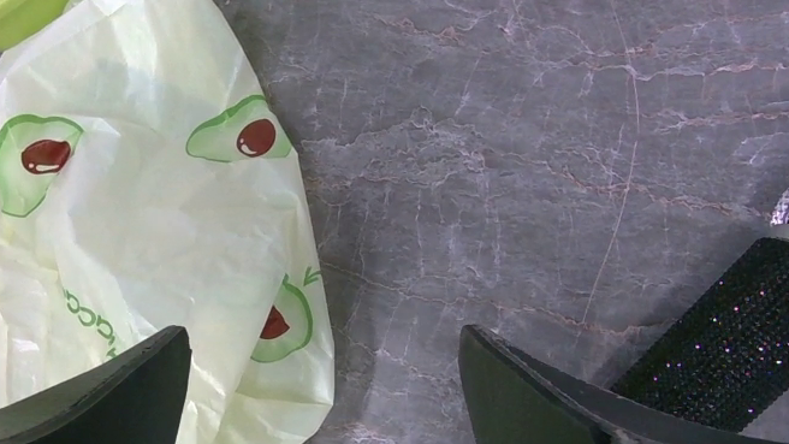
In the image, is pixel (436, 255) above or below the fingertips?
Above.
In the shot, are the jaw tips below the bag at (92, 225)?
Yes.
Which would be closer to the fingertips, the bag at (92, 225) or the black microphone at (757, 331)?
The bag.
